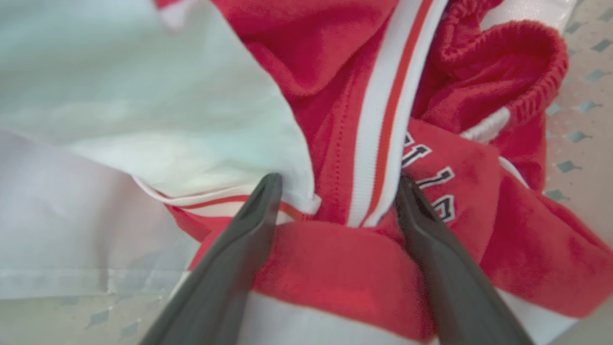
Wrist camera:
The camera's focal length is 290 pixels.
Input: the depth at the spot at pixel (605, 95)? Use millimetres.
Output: 109 mm, roughly.
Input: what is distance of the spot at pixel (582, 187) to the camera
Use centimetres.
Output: Roughly 11.0 cm.
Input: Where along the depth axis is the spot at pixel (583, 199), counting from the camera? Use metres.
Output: The depth is 0.108 m.
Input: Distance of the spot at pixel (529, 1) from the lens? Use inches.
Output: Approximately 5.1 in.
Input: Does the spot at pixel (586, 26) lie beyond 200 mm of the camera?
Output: No
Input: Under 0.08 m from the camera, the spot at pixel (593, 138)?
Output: No
